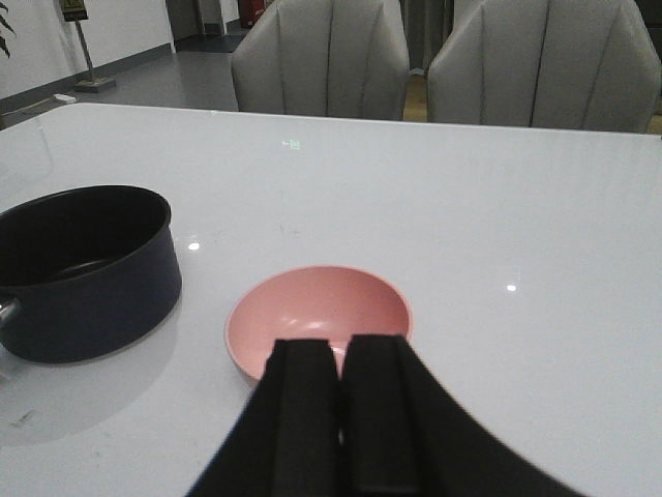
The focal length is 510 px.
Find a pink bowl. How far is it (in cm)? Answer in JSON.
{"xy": [332, 302], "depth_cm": 42.4}
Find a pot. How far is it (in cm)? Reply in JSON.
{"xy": [90, 279], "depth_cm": 38.2}
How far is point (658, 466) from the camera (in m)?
0.320
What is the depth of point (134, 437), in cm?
35.8
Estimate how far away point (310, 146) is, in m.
0.825
